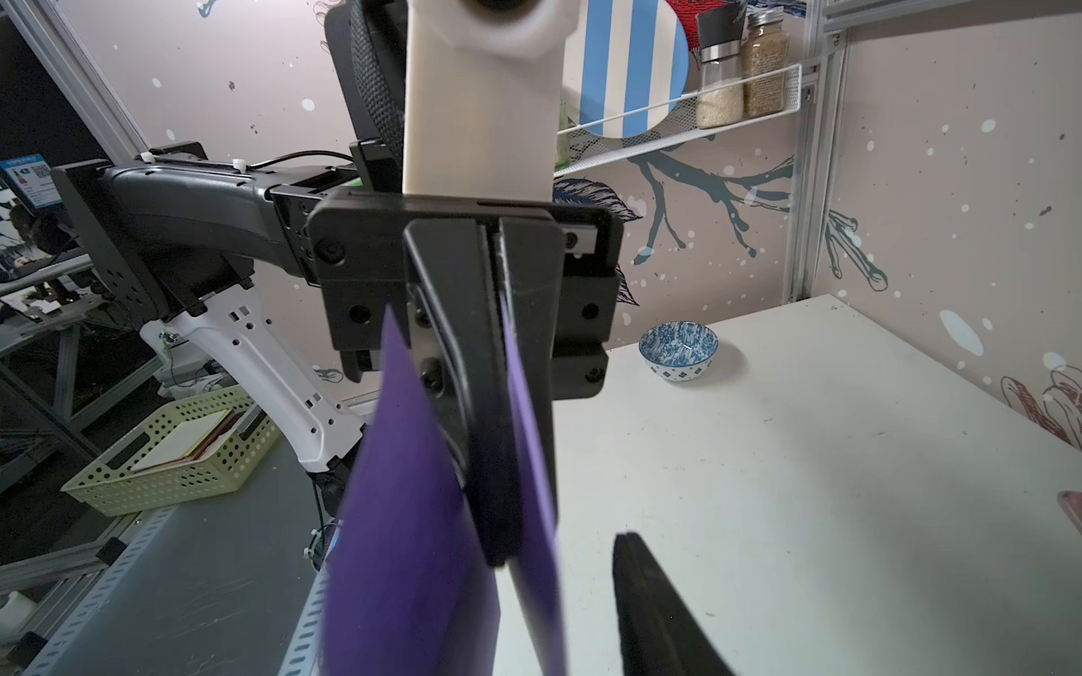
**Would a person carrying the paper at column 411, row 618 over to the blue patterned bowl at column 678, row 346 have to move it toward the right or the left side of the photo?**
right

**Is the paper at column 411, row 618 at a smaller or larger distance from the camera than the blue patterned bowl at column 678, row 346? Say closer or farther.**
closer

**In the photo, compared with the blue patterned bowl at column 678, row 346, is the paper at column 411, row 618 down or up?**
down

